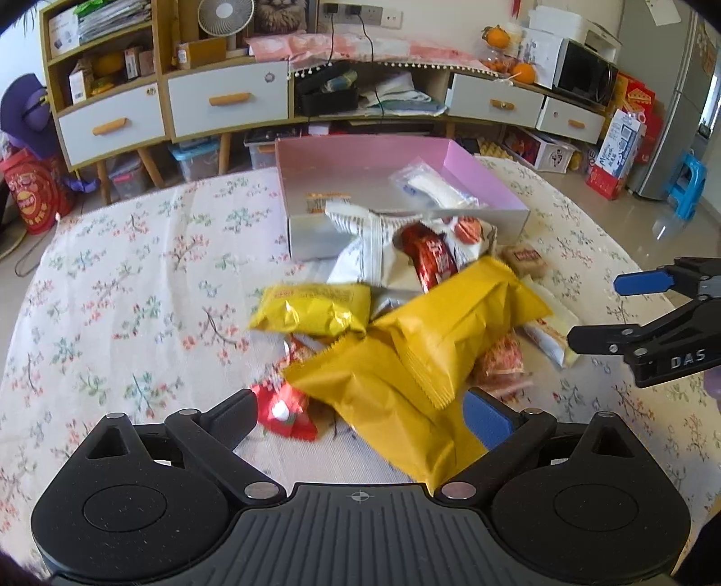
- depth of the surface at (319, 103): 90 cm
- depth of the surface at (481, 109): 104 cm
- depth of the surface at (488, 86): 97 cm
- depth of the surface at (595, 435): 7 cm
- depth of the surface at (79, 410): 18 cm
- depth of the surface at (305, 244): 28 cm
